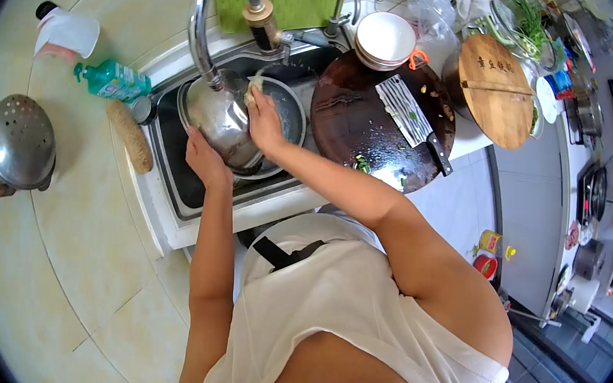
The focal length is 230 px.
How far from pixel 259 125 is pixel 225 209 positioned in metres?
0.161

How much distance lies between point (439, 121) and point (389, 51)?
23.9cm

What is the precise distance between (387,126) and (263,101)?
29.8cm

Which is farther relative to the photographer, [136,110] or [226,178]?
[136,110]

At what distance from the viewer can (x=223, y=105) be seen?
385 mm

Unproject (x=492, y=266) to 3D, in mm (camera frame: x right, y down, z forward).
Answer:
(1444, 609, 1307)

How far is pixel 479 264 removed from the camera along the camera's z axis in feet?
4.472

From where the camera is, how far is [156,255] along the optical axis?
0.538 meters

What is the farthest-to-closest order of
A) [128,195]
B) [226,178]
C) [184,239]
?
[184,239]
[128,195]
[226,178]

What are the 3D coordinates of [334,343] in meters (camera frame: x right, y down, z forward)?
(0.031, 0.172, 0.220)

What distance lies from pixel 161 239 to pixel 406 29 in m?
0.826

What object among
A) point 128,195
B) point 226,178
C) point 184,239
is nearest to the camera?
point 226,178

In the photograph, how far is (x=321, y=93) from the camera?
1.676ft

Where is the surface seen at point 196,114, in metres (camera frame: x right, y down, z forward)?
(-0.221, -0.152, 0.408)

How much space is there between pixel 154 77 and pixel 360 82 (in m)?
0.594

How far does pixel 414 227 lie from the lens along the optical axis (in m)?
0.295

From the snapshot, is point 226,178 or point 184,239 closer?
point 226,178

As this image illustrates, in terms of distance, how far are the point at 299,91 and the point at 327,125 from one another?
26.6 cm

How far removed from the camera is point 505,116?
38.7cm

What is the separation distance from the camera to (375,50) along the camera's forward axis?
0.393m

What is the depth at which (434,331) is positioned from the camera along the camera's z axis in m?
0.157

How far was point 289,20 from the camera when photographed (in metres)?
0.459

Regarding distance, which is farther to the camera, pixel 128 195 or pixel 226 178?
pixel 128 195
